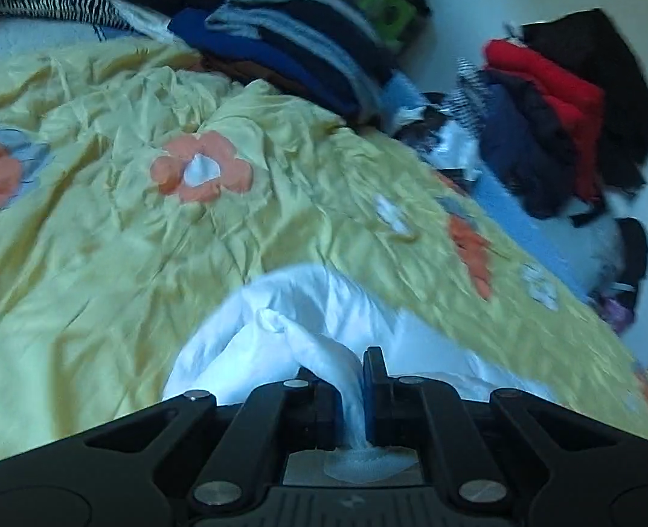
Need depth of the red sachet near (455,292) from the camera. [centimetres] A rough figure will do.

I can't find the red sachet in this picture.

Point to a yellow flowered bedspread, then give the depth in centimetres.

(55,225), 27 cm

